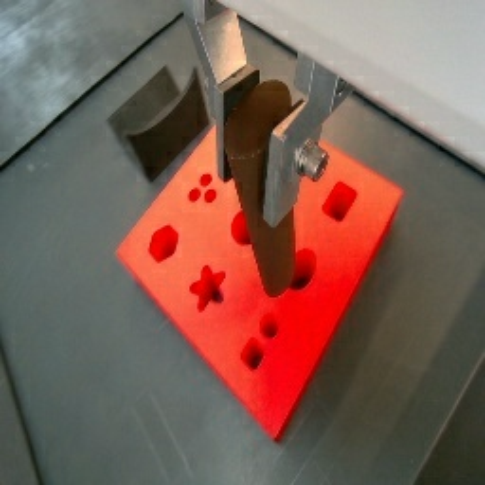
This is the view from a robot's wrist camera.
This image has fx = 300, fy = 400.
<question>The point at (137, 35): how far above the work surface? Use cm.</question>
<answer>roughly 2 cm</answer>
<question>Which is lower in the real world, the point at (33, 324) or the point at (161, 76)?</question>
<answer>the point at (33, 324)</answer>
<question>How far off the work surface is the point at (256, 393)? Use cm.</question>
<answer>roughly 5 cm</answer>
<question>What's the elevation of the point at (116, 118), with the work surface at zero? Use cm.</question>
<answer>roughly 3 cm</answer>
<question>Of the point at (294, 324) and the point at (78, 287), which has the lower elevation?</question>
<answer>the point at (78, 287)</answer>
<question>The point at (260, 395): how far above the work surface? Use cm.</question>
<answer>roughly 5 cm</answer>
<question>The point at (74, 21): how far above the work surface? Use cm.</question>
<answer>roughly 7 cm</answer>
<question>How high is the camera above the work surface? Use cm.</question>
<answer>roughly 32 cm</answer>
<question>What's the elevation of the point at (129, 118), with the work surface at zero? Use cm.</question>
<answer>roughly 2 cm</answer>
